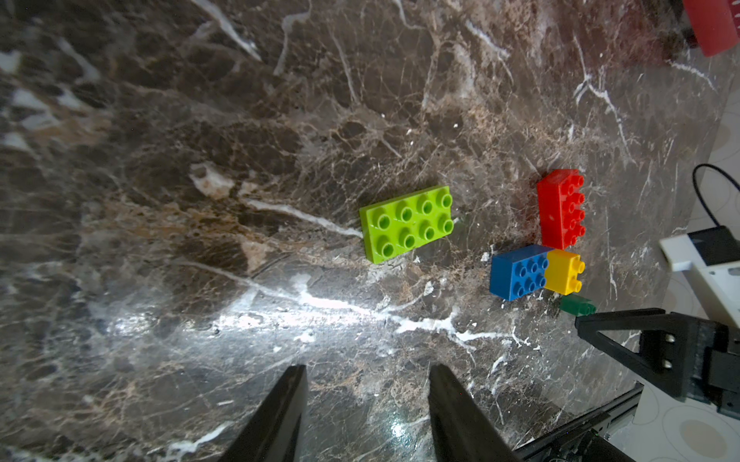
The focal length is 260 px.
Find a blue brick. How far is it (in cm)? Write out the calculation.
Location: (517, 268)
Edge pixels: (490, 282), (547, 265)
Size in pixels = √((547 − 490)² + (282 − 265)²) = 59 px
Real size ≈ 5.1 cm
Depth = focal length × real size / size in pixels = 260 × 5.1 / 59 = 22.5 cm
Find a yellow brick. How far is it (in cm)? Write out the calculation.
Location: (566, 265)
Edge pixels: (560, 293), (567, 252)
Size in pixels = √((567 − 560)² + (293 − 252)²) = 42 px
Real size ≈ 3.4 cm
Depth = focal length × real size / size in pixels = 260 × 3.4 / 42 = 21.0 cm
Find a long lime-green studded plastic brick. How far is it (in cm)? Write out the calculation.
Location: (404, 222)
Edge pixels: (400, 196), (415, 248)
Size in pixels = √((415 − 400)² + (248 − 196)²) = 54 px
Real size ≈ 3.1 cm
Depth = focal length × real size / size in pixels = 260 × 3.1 / 54 = 14.9 cm
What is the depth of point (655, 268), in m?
0.464
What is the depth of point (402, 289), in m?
0.181
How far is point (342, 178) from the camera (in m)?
0.144
